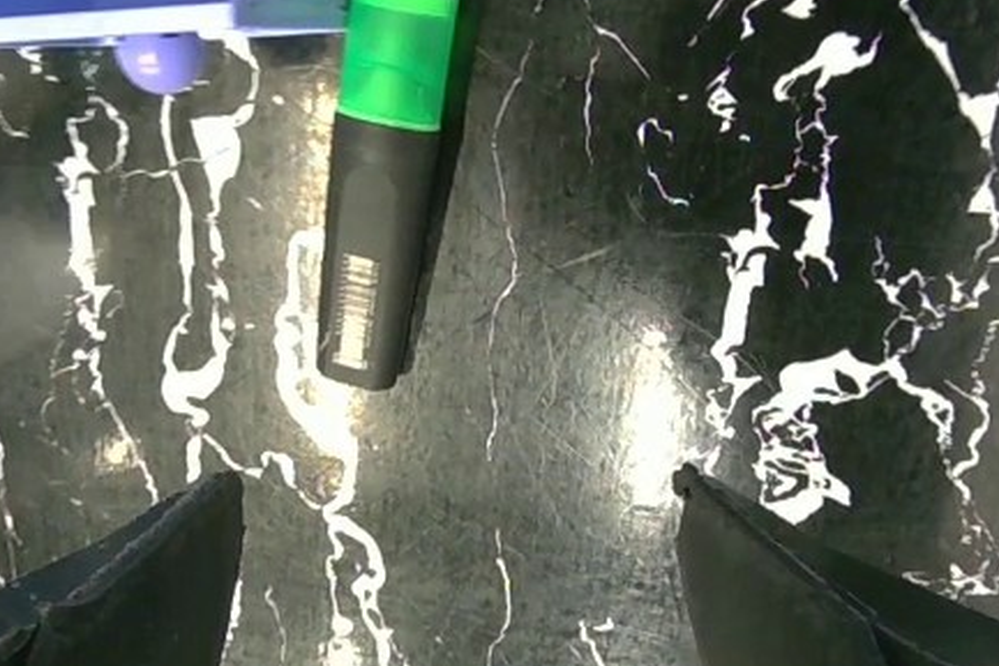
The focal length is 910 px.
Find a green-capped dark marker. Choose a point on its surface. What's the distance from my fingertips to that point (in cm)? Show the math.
Where the fingertips would meet: at (452, 496), depth ≈ 14.9 cm
Green-capped dark marker: at (400, 24), depth ≈ 21.0 cm
Forward = object depth - fingertip depth = 21.0 - 14.9 = 6.1 cm
Right of the fingertips ≈ -1.3 cm
Down from the fingertips ≈ -10.2 cm
Straight-line distance = √(forward² + right² + down²) = √(6.1² + (-1.3)² + (-10.2)²) = 12.0 cm
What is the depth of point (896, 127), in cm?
20.7
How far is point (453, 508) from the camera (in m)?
0.272
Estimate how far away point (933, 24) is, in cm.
19.8
